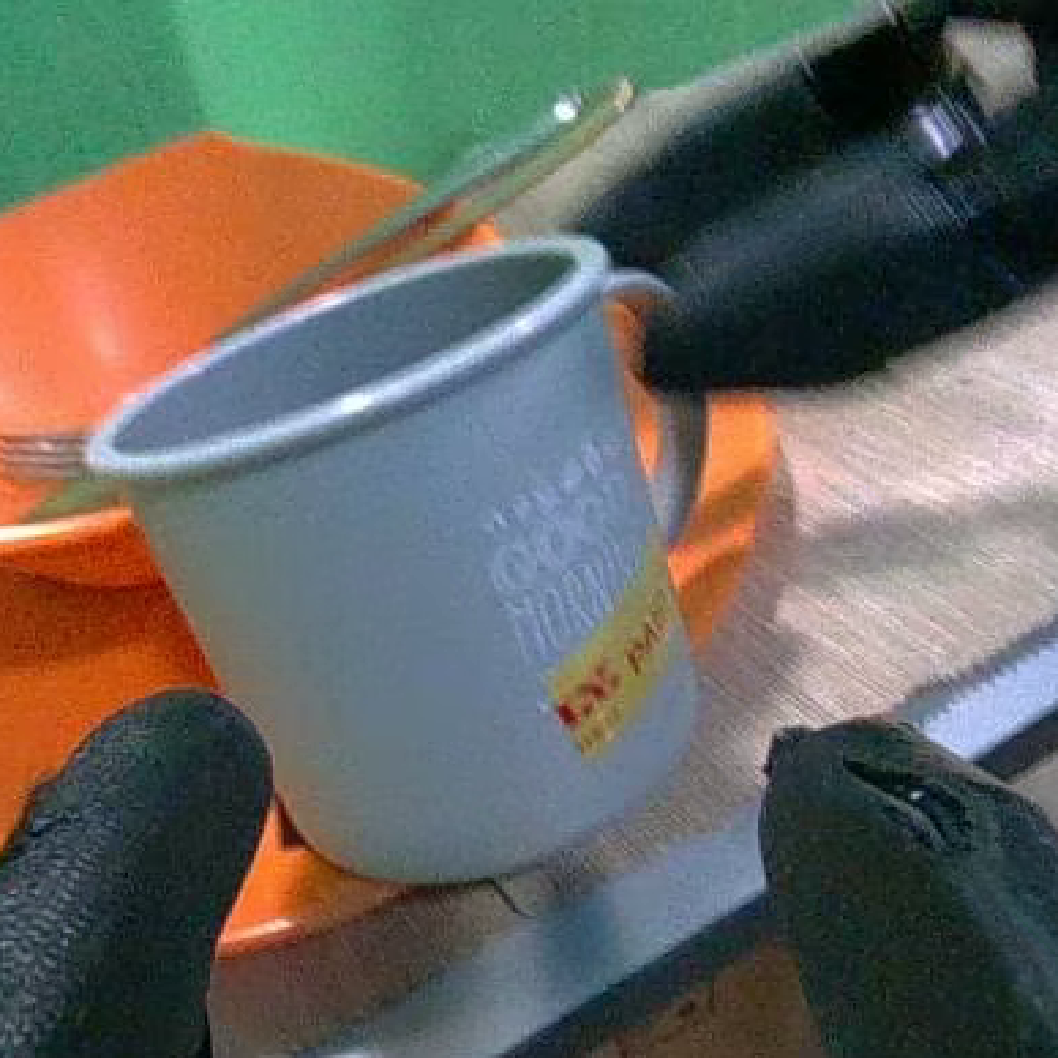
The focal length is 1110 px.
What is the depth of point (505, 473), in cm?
13.6
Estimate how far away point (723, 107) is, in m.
0.190
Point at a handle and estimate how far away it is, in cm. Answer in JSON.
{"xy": [628, 284], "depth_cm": 15.4}
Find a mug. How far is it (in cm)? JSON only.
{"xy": [391, 497], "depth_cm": 13.3}
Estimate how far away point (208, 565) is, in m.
0.144
